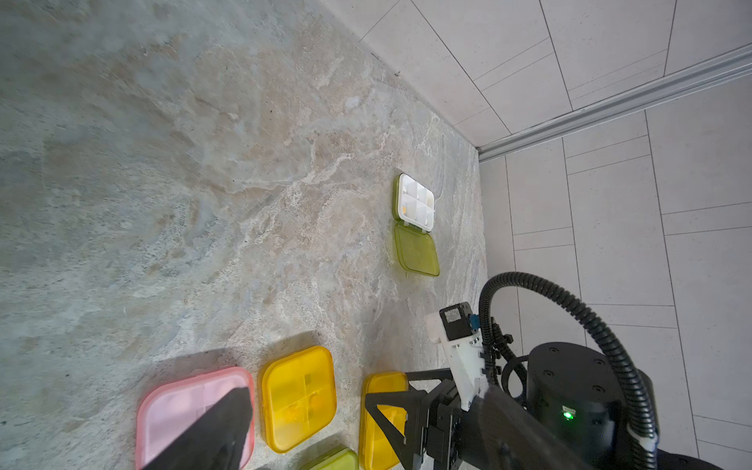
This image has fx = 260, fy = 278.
If the gripper swept sideways toward the yellow-green lid located at (416, 248), which of its sides, left or right, would the gripper reach first, as seen from the camera?
Left.
Suppose the picture is reflected across a vertical line. Would the yellow-green lid located at (416, 248) then sit to the left or right of the pink-lidded pillbox located at (176, 404)?
Left.
As the wrist camera sees it, which direction, left or right, takes the gripper away from contact with the pink-lidded pillbox located at (176, 404)?
Right.
Suppose the pink-lidded pillbox located at (176, 404) were placed in the yellow-green lid located at (416, 248)'s spot. Would it appear smaller in the camera image than it does now?
Yes.
